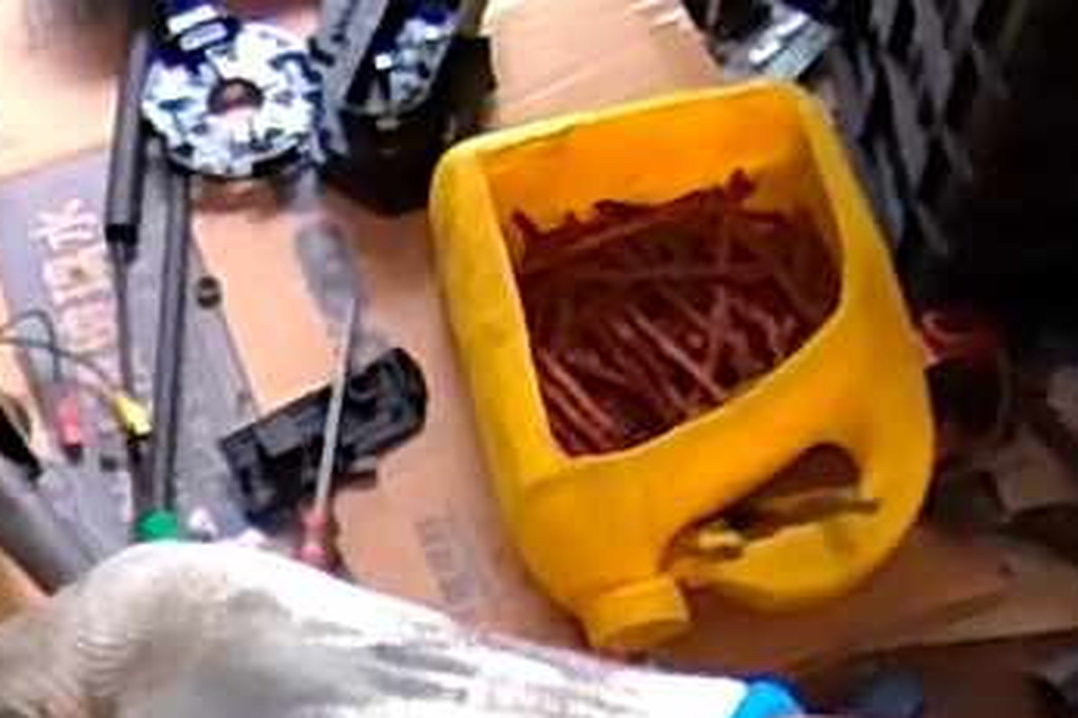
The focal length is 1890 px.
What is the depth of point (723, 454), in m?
0.74
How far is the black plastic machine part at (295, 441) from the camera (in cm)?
82.6
